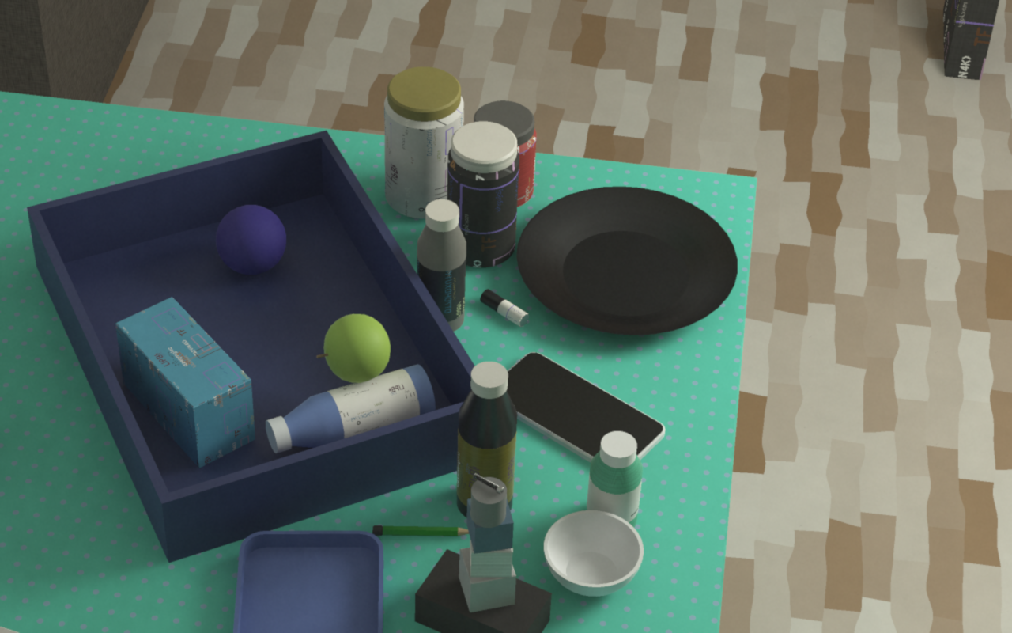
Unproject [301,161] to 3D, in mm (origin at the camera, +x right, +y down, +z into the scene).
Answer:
(-201, -152, 2090)

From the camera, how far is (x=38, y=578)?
1.769 meters

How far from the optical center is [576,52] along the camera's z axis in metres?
3.499

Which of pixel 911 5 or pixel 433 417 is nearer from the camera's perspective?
pixel 433 417

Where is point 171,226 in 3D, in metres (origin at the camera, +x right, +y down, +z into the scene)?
(-0.326, -0.087, 2.072)

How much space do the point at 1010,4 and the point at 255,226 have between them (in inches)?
79.72

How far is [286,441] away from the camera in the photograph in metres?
1.846

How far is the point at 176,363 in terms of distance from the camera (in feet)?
6.047

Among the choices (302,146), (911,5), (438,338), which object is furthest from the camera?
(911,5)

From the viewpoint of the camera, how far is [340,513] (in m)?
1.830

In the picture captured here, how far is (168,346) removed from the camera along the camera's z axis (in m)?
1.858

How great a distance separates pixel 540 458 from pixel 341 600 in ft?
0.772

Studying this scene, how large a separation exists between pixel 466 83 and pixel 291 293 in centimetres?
145.7

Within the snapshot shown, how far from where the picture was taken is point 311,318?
6.560 ft

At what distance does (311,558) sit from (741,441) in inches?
46.83

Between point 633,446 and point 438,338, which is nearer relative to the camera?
point 633,446

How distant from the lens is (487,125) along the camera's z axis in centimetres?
200.6
